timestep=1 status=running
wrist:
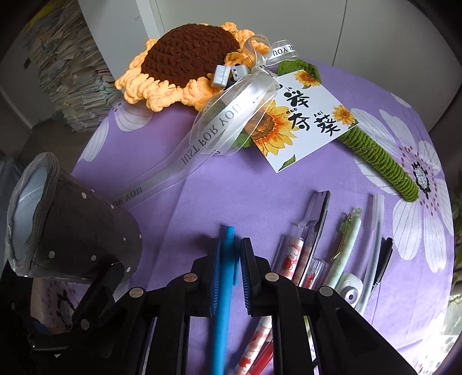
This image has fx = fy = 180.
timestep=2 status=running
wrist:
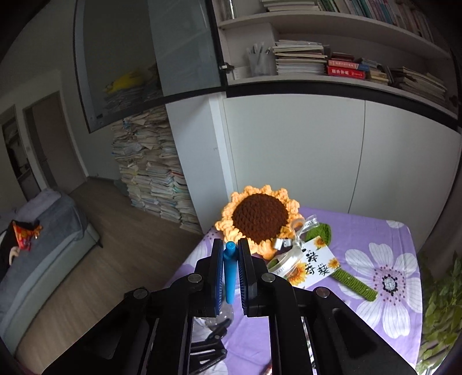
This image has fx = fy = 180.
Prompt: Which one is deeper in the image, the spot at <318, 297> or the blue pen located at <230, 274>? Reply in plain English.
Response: That would be the blue pen located at <230, 274>.

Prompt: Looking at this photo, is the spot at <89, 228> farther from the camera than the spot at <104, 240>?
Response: No

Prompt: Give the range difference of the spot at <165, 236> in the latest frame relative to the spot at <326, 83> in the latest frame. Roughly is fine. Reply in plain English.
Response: Approximately 780 mm.

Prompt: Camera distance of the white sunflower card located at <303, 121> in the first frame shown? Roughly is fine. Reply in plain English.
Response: I'd estimate 137 mm.

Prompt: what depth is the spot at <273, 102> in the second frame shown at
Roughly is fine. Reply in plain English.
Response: The camera is 541 mm from the spot at <273, 102> in the second frame shown.

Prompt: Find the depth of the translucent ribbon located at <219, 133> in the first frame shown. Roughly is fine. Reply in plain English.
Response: Estimated at 127 mm.

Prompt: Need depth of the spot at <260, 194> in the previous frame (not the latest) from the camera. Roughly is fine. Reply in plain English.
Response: That's 144 mm.

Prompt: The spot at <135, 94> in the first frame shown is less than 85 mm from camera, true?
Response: No

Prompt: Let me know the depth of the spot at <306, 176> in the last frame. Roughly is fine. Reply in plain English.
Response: Close to 645 mm.

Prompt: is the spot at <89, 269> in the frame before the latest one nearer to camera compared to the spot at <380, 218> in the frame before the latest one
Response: Yes

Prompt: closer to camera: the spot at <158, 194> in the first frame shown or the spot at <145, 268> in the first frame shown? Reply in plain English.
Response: The spot at <145, 268> in the first frame shown is nearer the lens.

